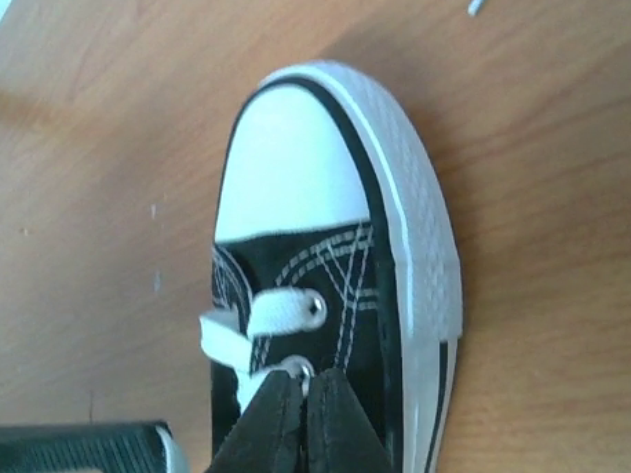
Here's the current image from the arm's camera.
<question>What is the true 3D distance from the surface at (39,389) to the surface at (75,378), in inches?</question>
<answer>around 2.4 in</answer>
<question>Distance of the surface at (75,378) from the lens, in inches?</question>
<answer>around 13.0 in</answer>
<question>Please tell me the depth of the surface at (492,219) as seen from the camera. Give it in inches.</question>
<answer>around 5.9 in</answer>
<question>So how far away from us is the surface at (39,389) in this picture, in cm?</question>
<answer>around 37.0 cm</answer>
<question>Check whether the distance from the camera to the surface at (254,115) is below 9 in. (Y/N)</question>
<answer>Y</answer>
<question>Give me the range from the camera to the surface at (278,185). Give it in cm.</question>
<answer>around 15.0 cm</answer>
